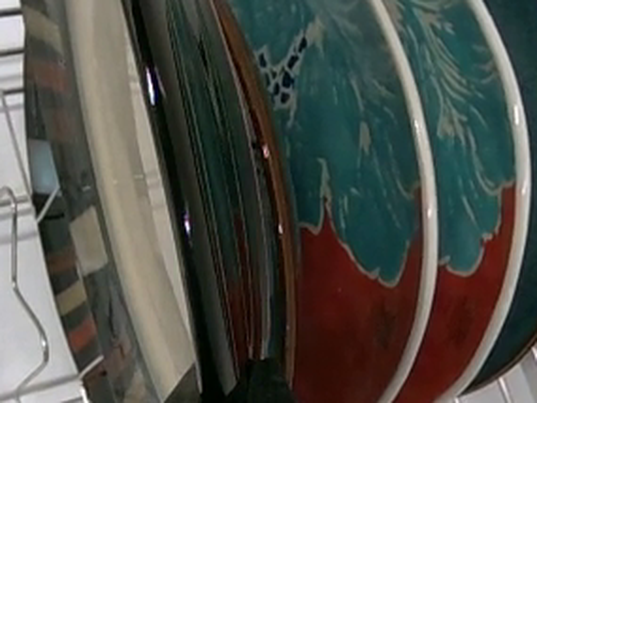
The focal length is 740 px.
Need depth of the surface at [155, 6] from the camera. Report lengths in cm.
Approximately 11.3 cm

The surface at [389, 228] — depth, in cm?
Approximately 25.9 cm

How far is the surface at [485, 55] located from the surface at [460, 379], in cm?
Approximately 11.1 cm

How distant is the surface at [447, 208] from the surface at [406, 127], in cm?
Approximately 4.3 cm

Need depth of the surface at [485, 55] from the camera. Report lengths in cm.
Approximately 24.4 cm

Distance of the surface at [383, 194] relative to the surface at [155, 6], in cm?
Approximately 16.1 cm

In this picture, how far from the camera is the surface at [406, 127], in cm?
Approximately 23.4 cm

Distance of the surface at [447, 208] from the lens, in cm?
Approximately 26.2 cm

